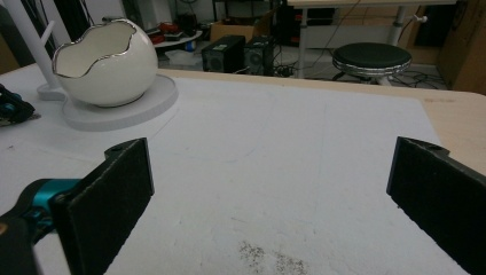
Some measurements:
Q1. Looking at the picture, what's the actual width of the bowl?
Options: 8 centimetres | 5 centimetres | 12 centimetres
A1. 12 centimetres

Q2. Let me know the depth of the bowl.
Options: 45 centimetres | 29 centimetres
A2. 29 centimetres

